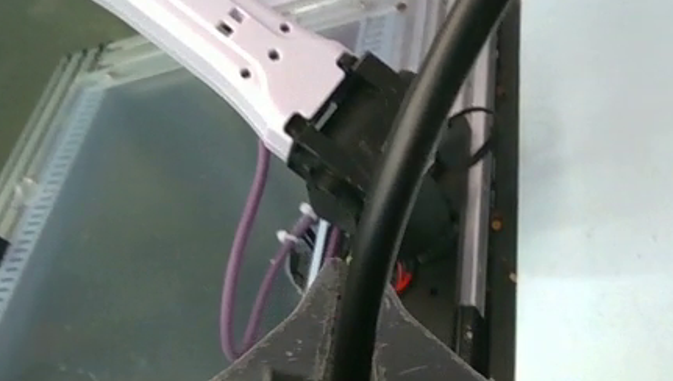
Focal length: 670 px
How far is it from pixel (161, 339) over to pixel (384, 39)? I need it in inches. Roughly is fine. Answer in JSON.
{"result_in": 13}

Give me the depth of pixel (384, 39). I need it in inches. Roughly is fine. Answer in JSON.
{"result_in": 24}

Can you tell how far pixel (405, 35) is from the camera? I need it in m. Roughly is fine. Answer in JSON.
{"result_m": 0.61}

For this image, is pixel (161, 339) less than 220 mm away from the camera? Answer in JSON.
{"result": false}

